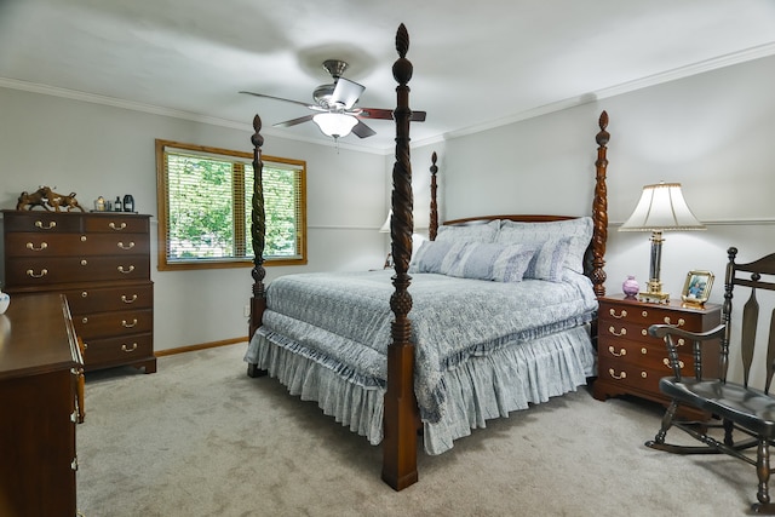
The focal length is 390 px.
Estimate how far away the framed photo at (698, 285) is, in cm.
270.5
